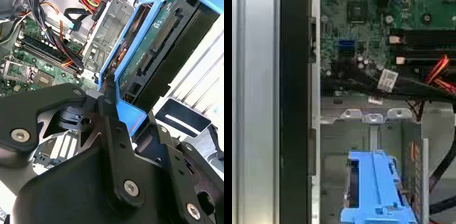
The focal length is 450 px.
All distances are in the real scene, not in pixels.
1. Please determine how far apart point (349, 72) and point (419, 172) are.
11.7cm
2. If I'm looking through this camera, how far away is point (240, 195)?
47.7cm
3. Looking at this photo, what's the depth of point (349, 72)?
40.6cm
